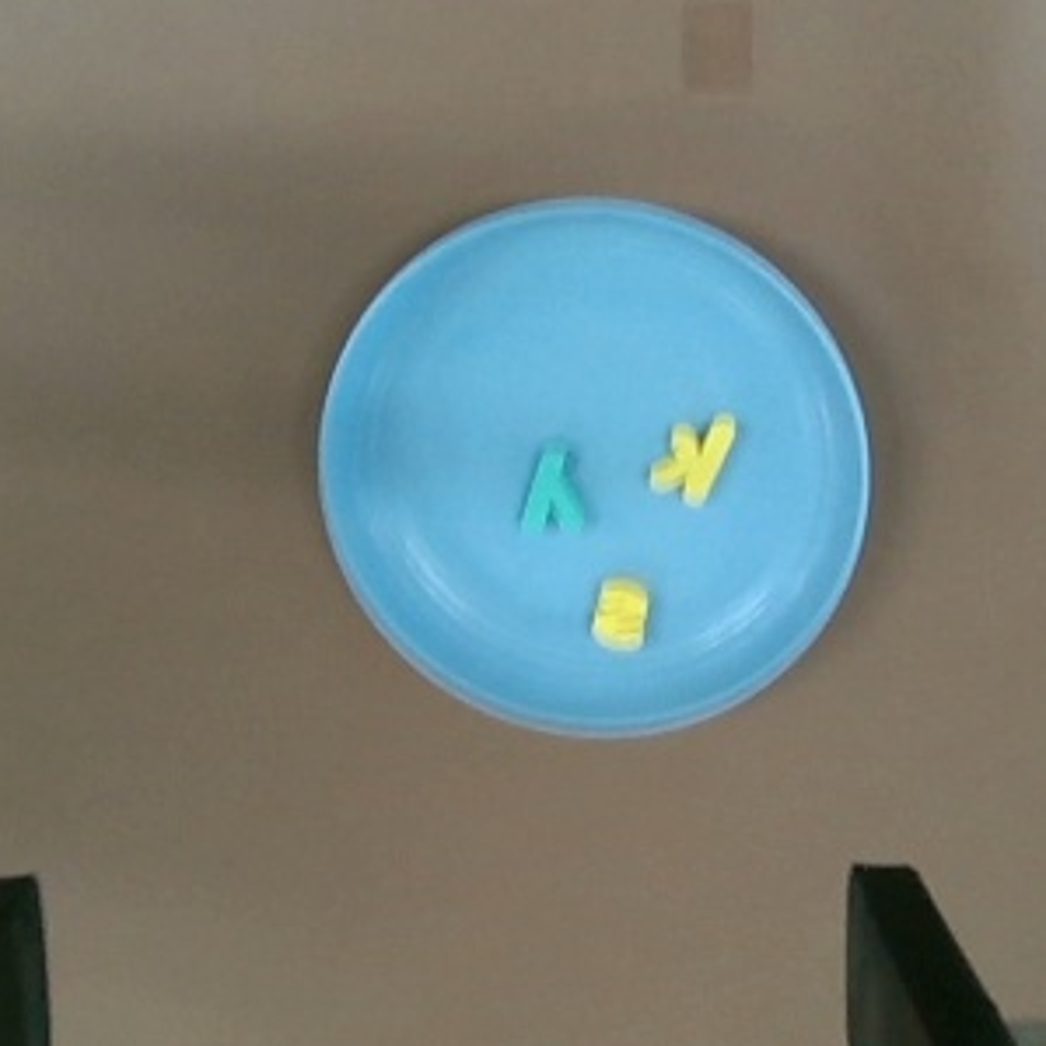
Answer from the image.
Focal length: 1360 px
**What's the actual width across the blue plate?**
196 mm.

